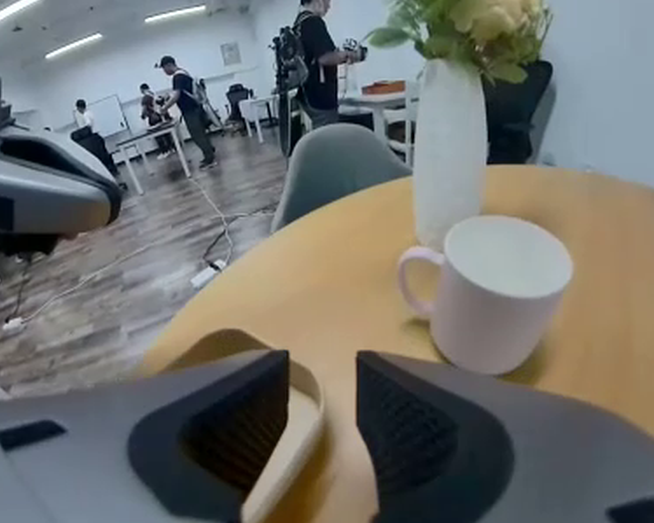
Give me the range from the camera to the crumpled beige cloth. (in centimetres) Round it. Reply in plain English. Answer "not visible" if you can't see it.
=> not visible
